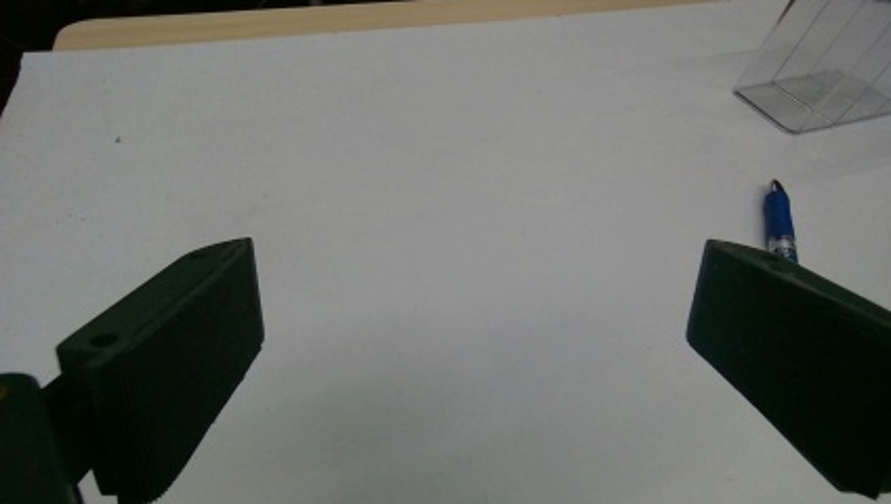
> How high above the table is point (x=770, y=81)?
2.1 centimeters
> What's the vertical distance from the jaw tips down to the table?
8.0 centimeters
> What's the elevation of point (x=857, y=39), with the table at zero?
6.2 centimeters
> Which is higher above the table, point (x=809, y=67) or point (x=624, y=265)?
point (x=809, y=67)
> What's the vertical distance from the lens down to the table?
16.6 centimeters
